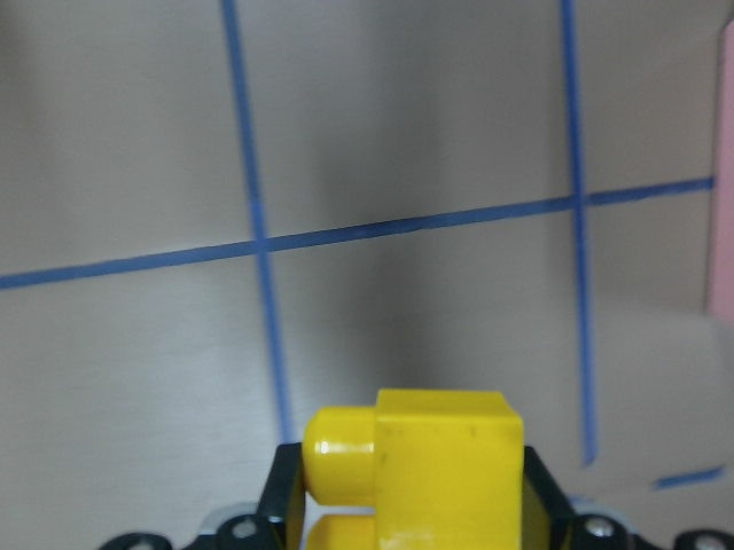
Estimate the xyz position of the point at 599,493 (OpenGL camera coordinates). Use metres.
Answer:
(0.188, -0.182, -0.438)

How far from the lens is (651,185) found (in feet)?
1.322

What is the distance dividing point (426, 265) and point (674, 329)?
20.9cm

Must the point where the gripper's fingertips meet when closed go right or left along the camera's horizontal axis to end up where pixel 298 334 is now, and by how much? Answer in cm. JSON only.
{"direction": "left", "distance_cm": 6.7}

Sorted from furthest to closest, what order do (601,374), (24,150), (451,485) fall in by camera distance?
1. (601,374)
2. (24,150)
3. (451,485)

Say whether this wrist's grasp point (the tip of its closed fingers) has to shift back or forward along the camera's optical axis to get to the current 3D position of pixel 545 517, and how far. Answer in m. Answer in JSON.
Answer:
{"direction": "back", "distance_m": 0.041}

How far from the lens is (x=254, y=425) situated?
15.86 inches

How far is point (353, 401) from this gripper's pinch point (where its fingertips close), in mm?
251

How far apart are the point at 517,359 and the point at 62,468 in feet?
1.162

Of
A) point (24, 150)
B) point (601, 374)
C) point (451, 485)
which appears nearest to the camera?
point (451, 485)

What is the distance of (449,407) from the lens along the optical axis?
0.148 meters

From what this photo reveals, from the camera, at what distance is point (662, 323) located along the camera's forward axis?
0.421m

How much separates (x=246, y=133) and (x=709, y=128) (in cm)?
34.8

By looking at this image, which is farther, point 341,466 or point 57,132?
point 57,132

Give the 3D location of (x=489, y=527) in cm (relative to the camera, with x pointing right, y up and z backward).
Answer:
(3.0, -6.6, -13.7)

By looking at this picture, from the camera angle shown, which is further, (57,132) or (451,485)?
(57,132)

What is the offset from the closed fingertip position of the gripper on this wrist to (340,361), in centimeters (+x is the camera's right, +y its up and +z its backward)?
(-3.6, -0.8, -24.2)

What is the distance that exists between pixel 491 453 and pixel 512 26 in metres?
0.338

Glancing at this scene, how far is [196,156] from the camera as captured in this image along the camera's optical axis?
37.4cm

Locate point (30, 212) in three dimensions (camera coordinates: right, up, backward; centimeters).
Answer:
(-23.8, 4.3, -36.8)

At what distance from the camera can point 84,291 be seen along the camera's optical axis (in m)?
0.378

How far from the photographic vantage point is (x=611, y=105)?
0.393 metres

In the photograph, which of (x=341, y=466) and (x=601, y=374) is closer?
(x=341, y=466)

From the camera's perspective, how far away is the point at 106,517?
40.2cm

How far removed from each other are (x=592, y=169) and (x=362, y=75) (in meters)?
0.184

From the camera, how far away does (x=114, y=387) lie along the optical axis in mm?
389

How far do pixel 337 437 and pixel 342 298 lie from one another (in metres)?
0.252
